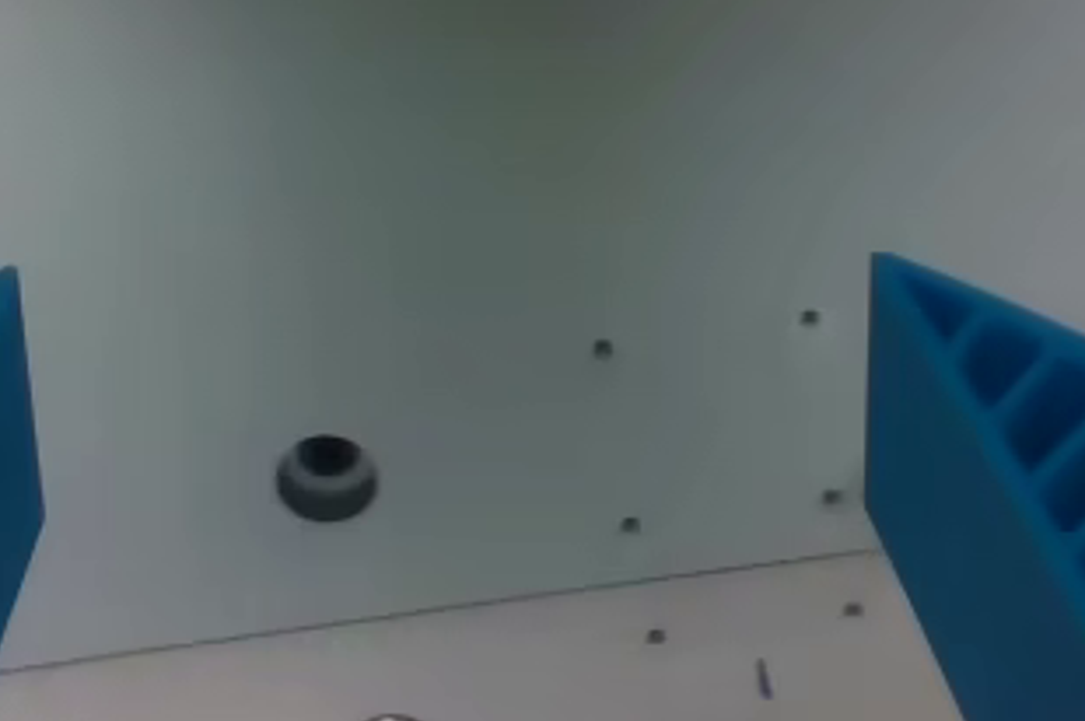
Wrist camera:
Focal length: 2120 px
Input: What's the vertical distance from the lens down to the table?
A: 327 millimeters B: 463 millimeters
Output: A: 327 millimeters
